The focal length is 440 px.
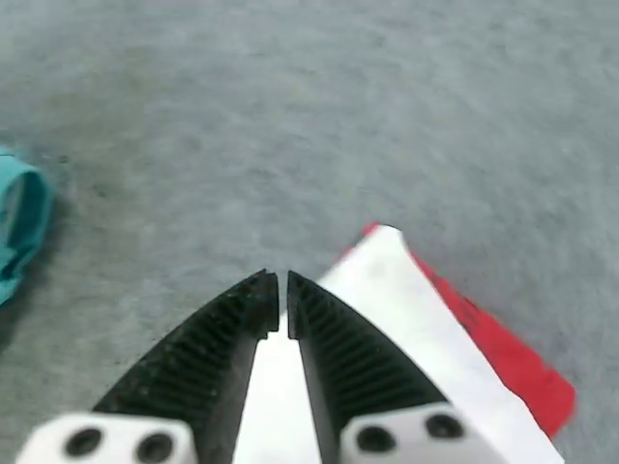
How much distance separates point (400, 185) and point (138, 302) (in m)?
0.16

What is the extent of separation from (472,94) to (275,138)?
122 mm

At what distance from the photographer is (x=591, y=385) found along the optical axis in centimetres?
28.5

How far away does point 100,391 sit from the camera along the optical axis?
230 millimetres

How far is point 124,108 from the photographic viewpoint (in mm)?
227

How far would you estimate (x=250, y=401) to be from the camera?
0.20 m

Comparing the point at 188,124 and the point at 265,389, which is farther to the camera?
the point at 188,124

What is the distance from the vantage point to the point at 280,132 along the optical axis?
243 millimetres

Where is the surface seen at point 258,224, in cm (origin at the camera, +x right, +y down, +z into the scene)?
(-2.5, -0.1, 24.2)

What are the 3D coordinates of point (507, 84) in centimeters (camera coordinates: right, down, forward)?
(12.3, -8.5, 26.7)

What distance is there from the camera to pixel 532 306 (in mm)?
275

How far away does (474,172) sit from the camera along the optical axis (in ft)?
0.87

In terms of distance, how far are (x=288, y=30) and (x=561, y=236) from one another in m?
0.21

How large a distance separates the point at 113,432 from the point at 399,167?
0.21m

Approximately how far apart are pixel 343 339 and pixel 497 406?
6.79 inches

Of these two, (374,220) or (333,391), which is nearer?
(333,391)

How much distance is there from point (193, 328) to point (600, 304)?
283mm

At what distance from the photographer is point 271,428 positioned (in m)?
0.20

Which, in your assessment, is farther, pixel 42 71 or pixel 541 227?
pixel 541 227

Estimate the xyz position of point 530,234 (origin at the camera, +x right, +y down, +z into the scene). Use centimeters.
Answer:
(14.0, 0.5, 27.3)

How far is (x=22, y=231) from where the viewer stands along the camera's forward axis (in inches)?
8.42

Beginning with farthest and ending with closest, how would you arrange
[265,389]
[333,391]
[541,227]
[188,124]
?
[541,227] > [188,124] > [265,389] > [333,391]

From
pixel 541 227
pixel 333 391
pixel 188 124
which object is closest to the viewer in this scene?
pixel 333 391
